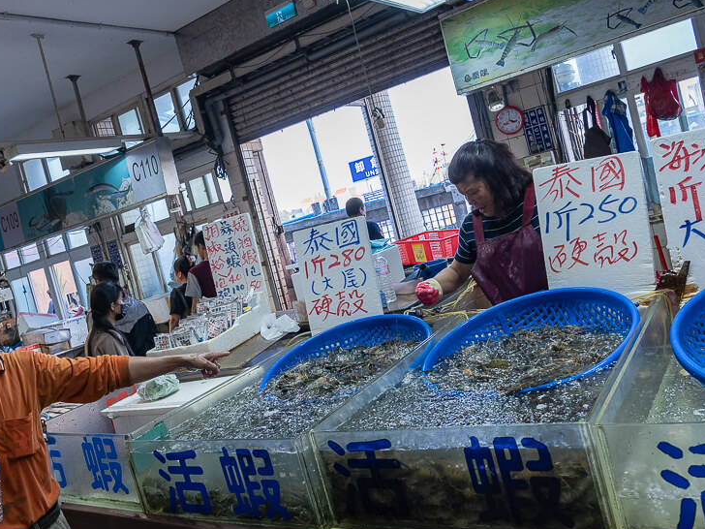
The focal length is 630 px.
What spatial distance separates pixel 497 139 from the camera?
6025 mm

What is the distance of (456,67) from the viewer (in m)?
5.79

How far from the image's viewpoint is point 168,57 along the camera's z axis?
805 centimetres

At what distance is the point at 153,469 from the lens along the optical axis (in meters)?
1.97

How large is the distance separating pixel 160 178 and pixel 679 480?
7112mm

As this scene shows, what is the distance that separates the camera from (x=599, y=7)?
508 cm

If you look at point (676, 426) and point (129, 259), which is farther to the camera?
point (129, 259)

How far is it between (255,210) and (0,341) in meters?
4.25

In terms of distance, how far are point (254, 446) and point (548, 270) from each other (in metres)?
1.21

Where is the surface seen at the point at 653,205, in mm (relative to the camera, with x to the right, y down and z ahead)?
(2565, -505, 5540)

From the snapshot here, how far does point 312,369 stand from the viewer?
235cm

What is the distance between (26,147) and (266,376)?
476 cm

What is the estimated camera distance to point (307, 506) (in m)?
1.64

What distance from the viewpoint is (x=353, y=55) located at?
663 centimetres

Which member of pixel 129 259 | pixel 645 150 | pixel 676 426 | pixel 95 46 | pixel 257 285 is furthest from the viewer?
pixel 129 259

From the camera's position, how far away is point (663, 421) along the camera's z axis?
3.90 ft

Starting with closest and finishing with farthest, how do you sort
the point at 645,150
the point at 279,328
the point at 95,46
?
the point at 279,328 → the point at 645,150 → the point at 95,46

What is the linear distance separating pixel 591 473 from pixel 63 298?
11.4 m

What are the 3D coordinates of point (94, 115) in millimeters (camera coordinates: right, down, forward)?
(-3810, -2193, 9051)

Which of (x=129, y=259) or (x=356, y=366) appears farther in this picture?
(x=129, y=259)

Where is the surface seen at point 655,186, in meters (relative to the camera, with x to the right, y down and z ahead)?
(2.64, -0.68, 5.65)

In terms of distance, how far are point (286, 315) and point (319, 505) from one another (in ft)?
6.76
